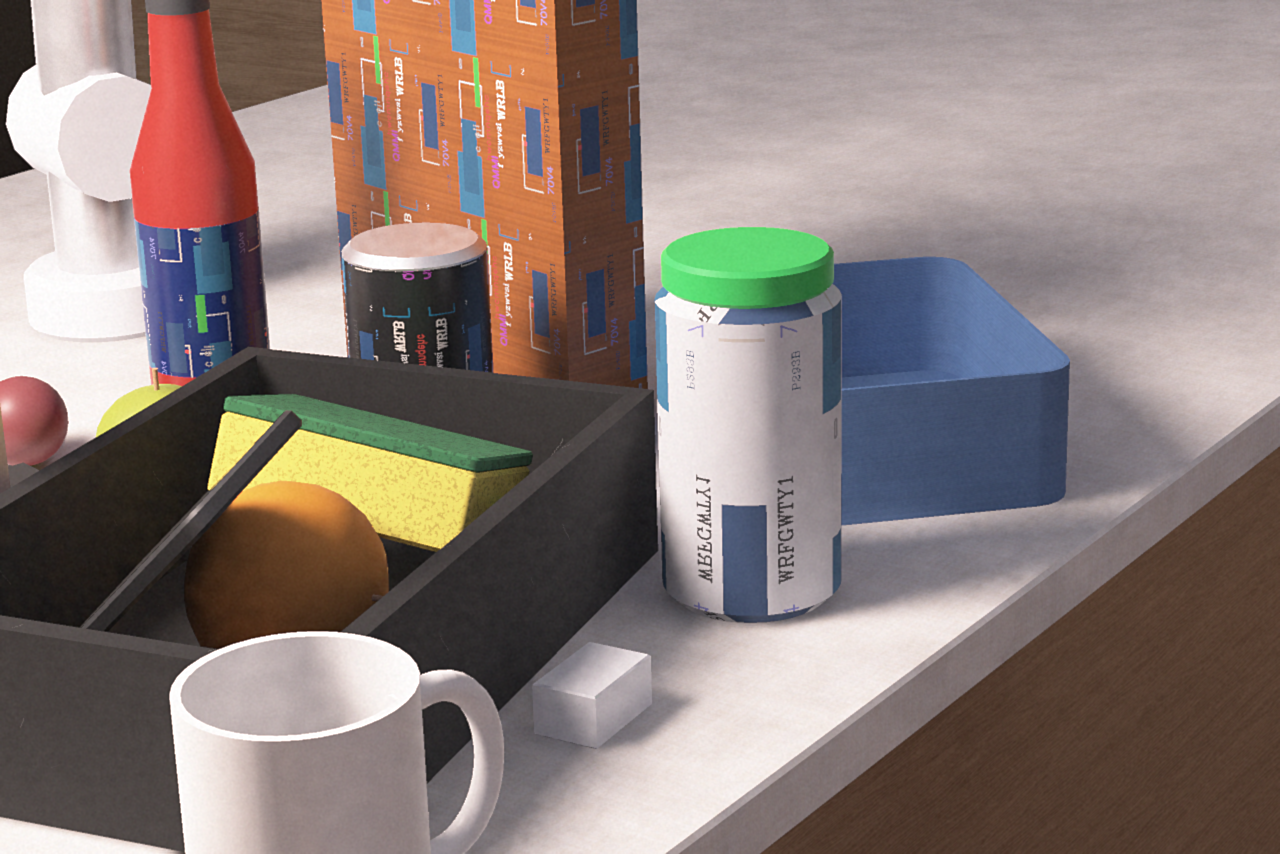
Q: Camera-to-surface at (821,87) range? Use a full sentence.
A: Along the camera's viewing axis, the surface at (821,87) is 198.4 centimetres out.
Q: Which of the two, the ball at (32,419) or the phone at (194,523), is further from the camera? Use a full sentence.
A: From the camera's viewpoint, the farther of the ball at (32,419) and the phone at (194,523) is the ball.
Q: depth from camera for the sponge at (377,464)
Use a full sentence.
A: In camera coordinates, the sponge at (377,464) has a depth of 100.5 centimetres.
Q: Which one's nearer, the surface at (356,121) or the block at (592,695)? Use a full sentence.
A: Between the surface at (356,121) and the block at (592,695), the one closer to the camera is the block at (592,695).
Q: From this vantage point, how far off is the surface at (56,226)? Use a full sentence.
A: Measured from the camera, the surface at (56,226) is 142.7 centimetres away.
